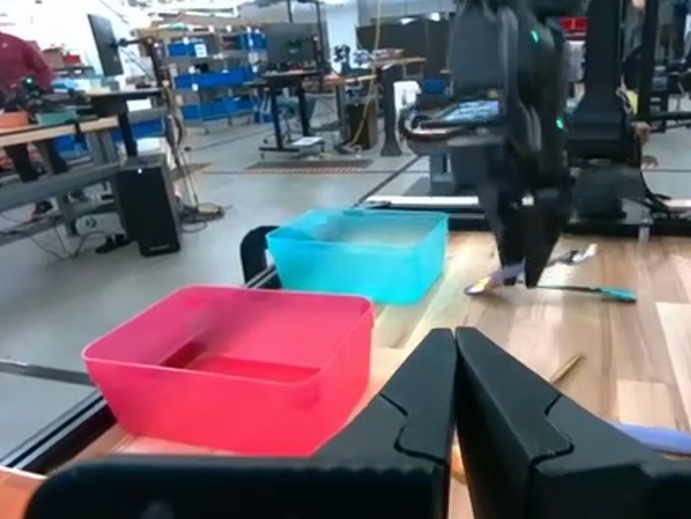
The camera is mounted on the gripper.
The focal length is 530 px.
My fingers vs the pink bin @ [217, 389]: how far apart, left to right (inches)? About 5.5 in to the left.
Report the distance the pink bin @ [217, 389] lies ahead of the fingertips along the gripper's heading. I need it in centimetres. Something like 20.1 cm.
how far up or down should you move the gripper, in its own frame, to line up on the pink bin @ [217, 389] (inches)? The gripper should go 5.6 in down.
